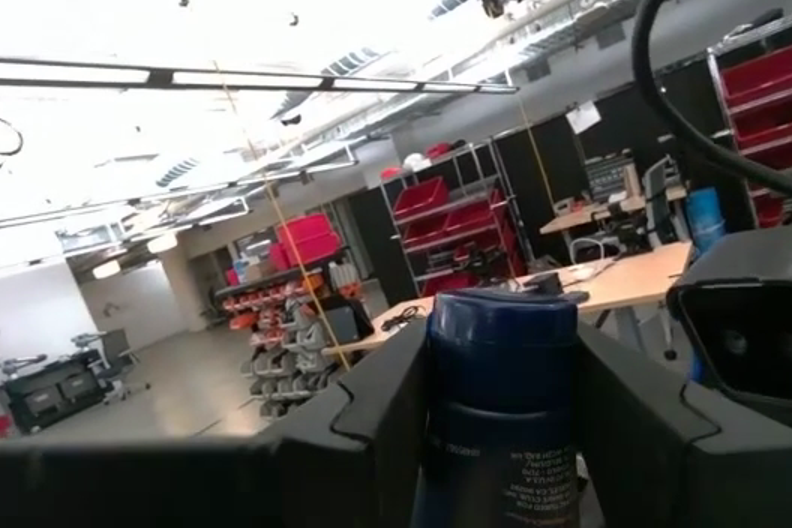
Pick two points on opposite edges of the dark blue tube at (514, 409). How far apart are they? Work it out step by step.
Real size: about 2.7 cm
Edge pixels: (431, 409), (570, 409)
Size in the image = 570 - 431 = 139 px
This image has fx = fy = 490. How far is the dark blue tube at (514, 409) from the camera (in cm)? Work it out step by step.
Distance = focal length * real size / size in the image = 490 * 2.7 / 139 = 9.5 cm
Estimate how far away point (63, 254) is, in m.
4.991
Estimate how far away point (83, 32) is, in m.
2.827
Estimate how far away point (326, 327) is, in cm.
258.7
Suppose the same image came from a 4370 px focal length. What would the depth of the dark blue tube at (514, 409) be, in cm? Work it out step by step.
Distance = focal length * real size / size in the image = 4370 * 2.7 / 139 = 84.9 cm
